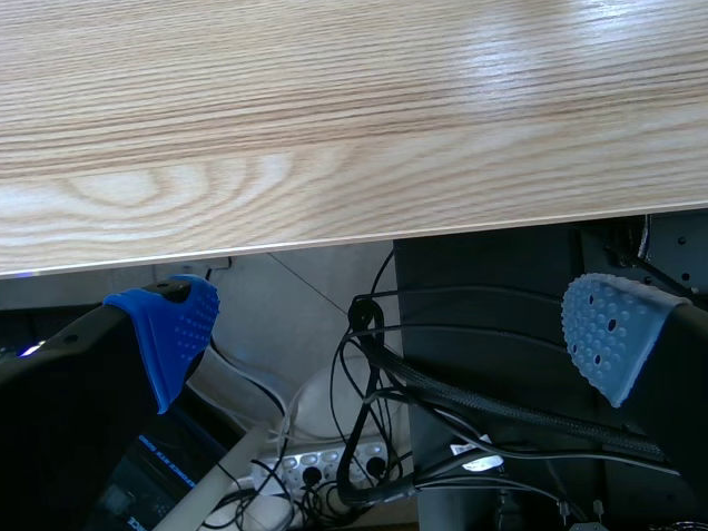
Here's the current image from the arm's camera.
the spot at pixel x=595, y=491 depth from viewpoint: 36.9 cm
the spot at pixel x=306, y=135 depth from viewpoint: 16.3 cm
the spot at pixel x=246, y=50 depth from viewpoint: 16.6 cm
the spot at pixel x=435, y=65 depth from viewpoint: 16.0 cm
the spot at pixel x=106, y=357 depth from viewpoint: 7.6 cm
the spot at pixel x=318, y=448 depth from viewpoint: 91.7 cm
